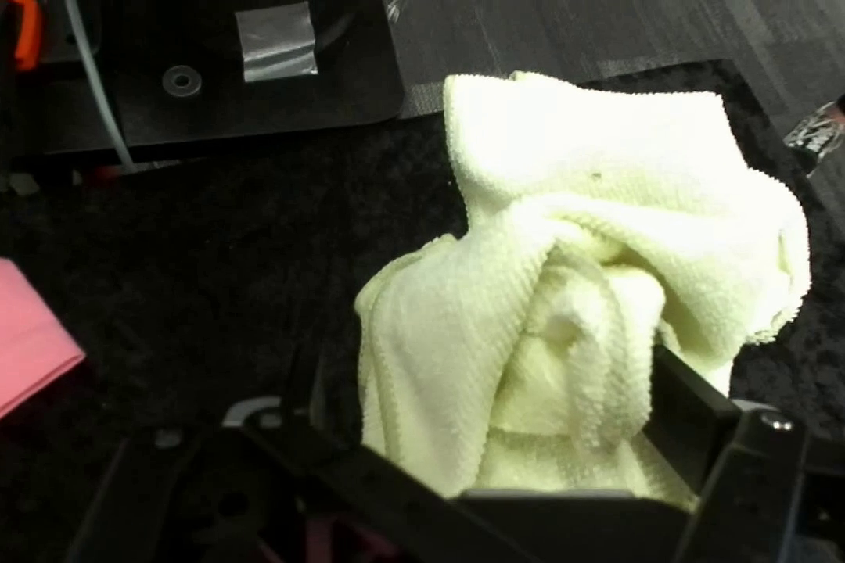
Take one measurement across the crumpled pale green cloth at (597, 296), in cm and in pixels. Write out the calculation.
Real size ≈ 15.2 cm
Opposite edges: (378, 272), (793, 319)
Size in the image = √((793 − 378)² + (319 − 272)²) = 418 px
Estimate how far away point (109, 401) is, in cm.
19.7
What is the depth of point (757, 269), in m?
0.15
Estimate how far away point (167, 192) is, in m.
0.23
